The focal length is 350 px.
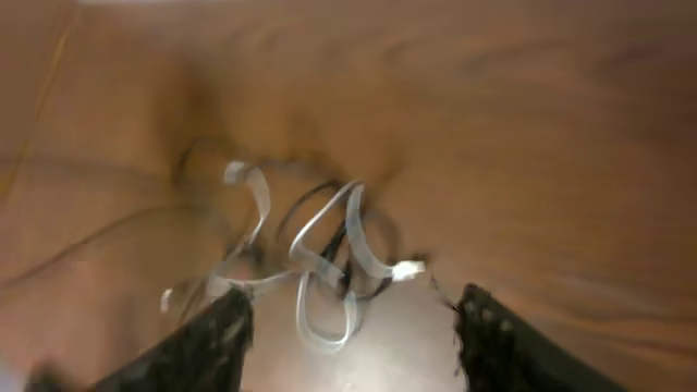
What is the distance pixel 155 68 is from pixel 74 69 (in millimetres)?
273

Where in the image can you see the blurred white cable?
[326, 265]

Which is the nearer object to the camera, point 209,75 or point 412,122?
point 412,122

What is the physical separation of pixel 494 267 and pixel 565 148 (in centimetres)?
13.8

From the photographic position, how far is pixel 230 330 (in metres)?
0.081

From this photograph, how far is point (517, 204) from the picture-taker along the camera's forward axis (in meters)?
0.361

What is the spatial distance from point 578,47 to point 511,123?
0.100 meters

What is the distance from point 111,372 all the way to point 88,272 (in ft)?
0.594

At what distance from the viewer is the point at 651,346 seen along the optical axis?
0.299m

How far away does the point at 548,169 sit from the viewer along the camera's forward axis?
35.5 cm

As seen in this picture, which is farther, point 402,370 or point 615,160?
point 402,370

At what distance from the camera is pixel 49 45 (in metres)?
0.795

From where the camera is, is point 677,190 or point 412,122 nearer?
point 677,190

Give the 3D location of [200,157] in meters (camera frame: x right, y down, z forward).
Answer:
(-0.229, -0.059, 0.559)

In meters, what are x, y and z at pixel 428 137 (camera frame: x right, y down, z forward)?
(0.097, -0.066, 0.412)

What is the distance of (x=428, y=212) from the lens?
0.397 m

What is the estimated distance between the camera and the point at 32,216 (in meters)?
0.736

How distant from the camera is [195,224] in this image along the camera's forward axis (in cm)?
53.9
